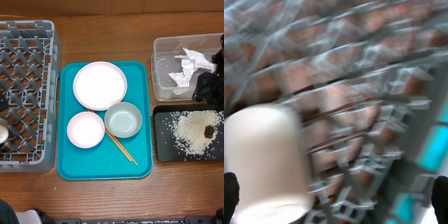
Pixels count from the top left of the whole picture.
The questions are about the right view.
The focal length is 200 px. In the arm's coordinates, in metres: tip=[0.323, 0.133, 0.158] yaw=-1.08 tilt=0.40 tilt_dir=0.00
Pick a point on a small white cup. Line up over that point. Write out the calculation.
Small white cup: at (263, 162)
Going straight down, the gripper lands at: (309, 126)
Offset right in the picture ≈ -0.041 m
Offset up in the picture ≈ -0.009 m
Picture right, in the arm's axes = (cos(yaw), sin(yaw)) = (cos(-1.08), sin(-1.08)) = (0.471, -0.882)
Picture up, in the arm's axes = (-sin(yaw), cos(yaw)) = (0.882, 0.471)
Move = offset right × picture right + offset up × picture up = -0.041 × (0.471, -0.882) + (-0.009) × (0.882, 0.471) = (-0.027, 0.032) m
New position = tip + move = (0.323, 0.133) + (-0.027, 0.032) = (0.296, 0.165) m
Length of the move = √((-0.027)² + 0.032²) = 0.042 m
Lined up before moving (within 0.02 m)? 0.042 ≥ 0.02, so no
